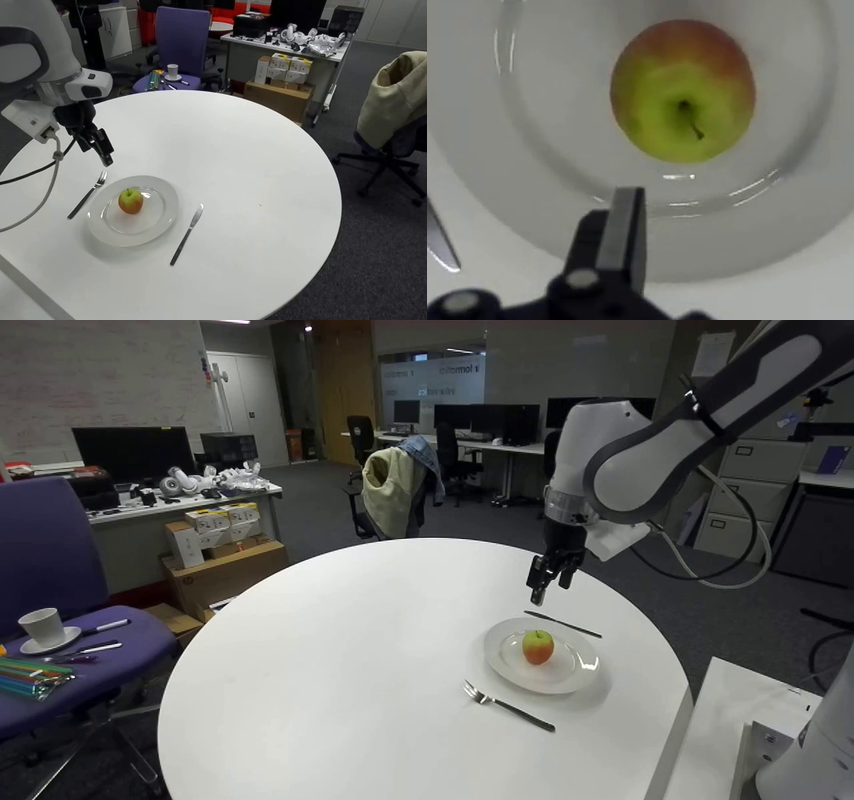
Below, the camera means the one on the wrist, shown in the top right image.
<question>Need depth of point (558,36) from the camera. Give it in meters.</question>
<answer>0.347 m</answer>
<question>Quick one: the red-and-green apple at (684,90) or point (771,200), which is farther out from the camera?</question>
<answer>point (771,200)</answer>
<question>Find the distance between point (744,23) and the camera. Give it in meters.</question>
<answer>0.333 m</answer>
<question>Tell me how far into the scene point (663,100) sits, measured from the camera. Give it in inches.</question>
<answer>11.3 in</answer>
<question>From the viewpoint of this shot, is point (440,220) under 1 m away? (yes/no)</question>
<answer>yes</answer>
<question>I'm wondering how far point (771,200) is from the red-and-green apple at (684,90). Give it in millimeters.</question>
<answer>116 mm</answer>
